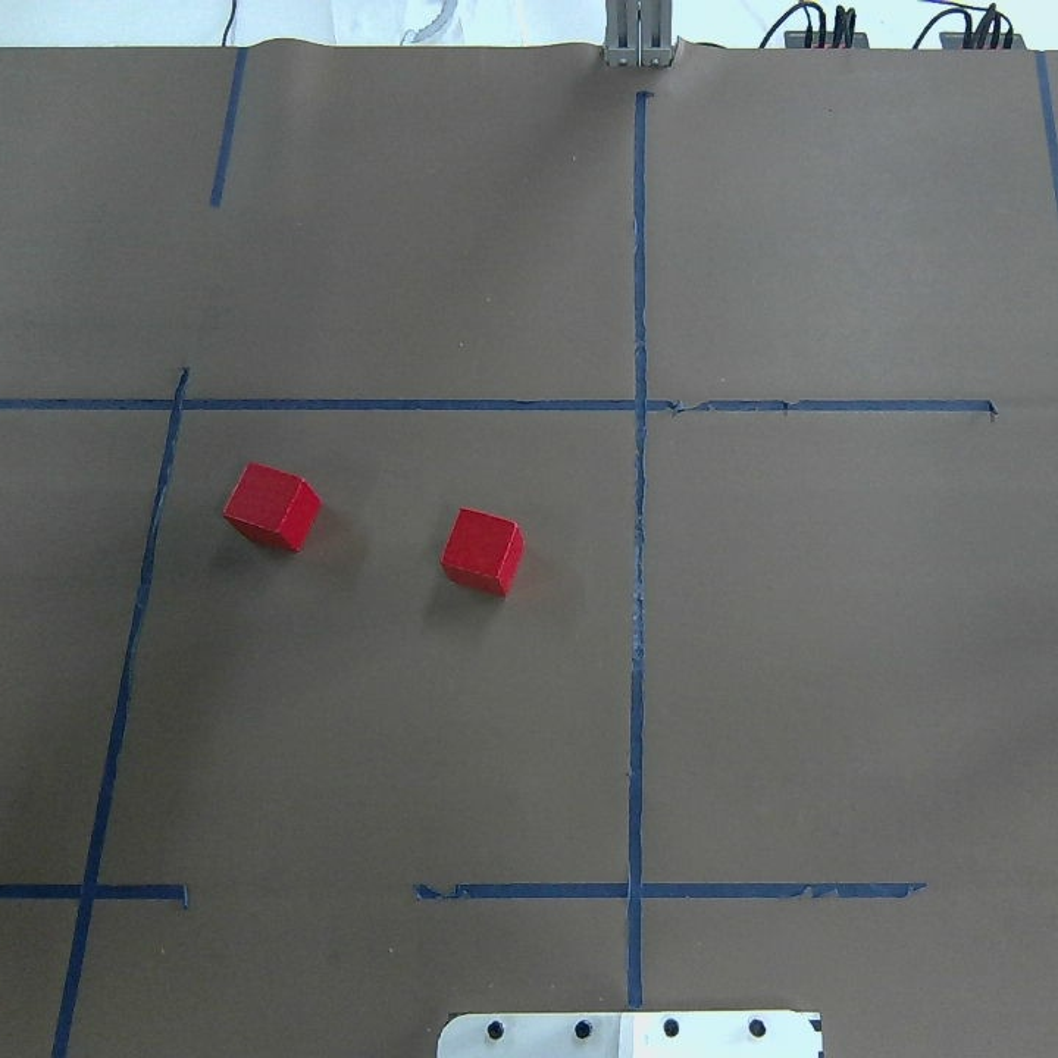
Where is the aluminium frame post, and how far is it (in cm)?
(638, 33), 99.3 cm
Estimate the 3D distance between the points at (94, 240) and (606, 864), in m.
0.73
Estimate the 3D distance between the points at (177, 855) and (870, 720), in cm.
53.1
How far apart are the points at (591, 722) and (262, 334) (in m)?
0.46
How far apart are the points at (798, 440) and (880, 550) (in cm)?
11.9
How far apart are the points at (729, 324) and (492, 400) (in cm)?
22.3
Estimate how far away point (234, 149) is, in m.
0.99
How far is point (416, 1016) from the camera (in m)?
0.72
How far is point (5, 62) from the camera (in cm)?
102.5
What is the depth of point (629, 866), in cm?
76.2
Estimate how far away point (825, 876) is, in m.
0.76
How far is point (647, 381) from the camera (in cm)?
90.4
